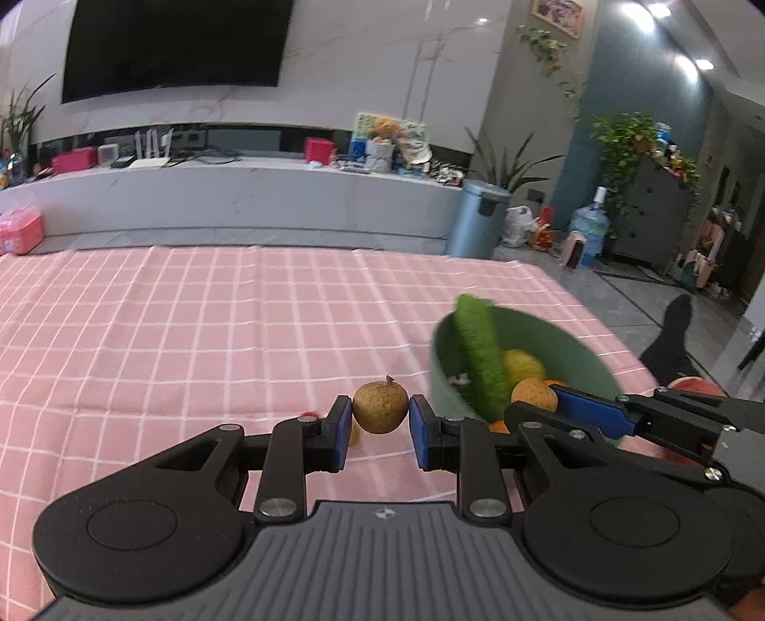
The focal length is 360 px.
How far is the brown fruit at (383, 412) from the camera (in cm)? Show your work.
True span ≈ 2.2 cm
Edges: (372, 382), (390, 431)
Span in the image = √((390 - 372)² + (431 - 382)²) = 52 px
Distance from the camera = focal length · true span / span in the image = 360 · 2.2 / 52 = 15.2 cm
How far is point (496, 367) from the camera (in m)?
0.29
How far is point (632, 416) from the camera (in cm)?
13.2
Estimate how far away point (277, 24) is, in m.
1.15
